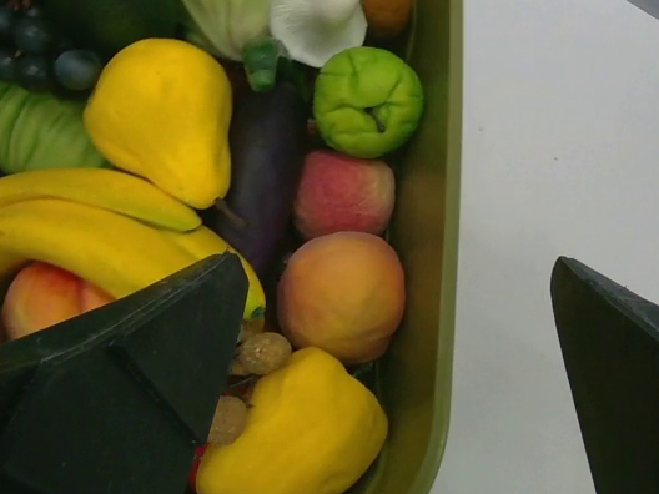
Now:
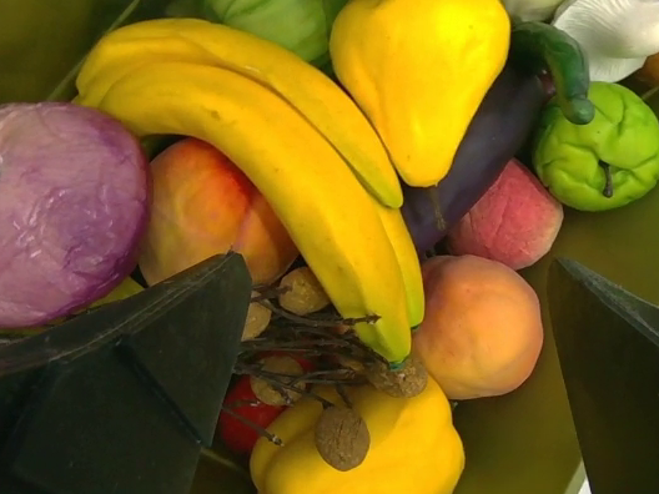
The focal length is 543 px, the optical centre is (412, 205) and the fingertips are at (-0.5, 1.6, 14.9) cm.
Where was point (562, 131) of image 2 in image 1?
[318, 106]
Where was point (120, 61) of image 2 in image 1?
out of view
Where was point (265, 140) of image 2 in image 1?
[40, 229]
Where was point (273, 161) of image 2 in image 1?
[50, 240]
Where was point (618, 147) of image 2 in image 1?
[363, 91]
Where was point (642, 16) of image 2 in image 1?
out of view
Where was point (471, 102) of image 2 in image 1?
[202, 122]
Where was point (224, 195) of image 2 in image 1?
[50, 288]
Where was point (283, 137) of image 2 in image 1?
[55, 221]
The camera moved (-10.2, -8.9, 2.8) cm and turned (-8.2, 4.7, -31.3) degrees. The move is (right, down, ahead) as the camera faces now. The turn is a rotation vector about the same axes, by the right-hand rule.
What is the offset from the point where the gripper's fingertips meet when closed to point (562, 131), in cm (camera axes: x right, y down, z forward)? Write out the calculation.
Match in image 1: (318, 106)
Lens distortion: small
Without the rotation = (318, 106) rotated by (8.2, -4.7, 31.3) degrees = (359, -25)
Parallax in x = 359 - 562 = -203 px
Pixels from centre = 359 - 412 = -53 px
Depth = (focal length · move right - pixels from centre · move ahead) / parallax = (543 · (-10.2) - (-53) · 2.8) / (-203) = (-5538.6 - (-148.4)) / (-203) = -5390.2 / (-203) = 26.6 cm
Right of the camera = (x - centre x) · depth / focal length = (562 - 412) · 26.6 / 543 = 7.3 cm
Down from the camera = (y - centre y) · depth / focal length = (131 - 205) · 26.6 / 543 = -3.6 cm
Offset = (right, down, depth) - fingertips = (7.3, -3.6, 26.6) - (-0.5, 1.6, 14.9) = (7.8, -5.2, 11.7) cm
Would the fingertips close on that exact spot? no
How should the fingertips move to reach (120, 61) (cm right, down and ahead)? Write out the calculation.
Match in image 1: out of view, so can't triangulate
Depth ≈ 20.4 cm
Right of the camera ≈ -11.1 cm
Down from the camera ≈ -5.5 cm
Offset = (right, down, depth) - fingertips = (-11.1, -5.5, 20.4) - (-0.5, 1.6, 14.9) = (-10.6, -7.1, 5.5) cm
Would the fingertips close on that exact spot? no
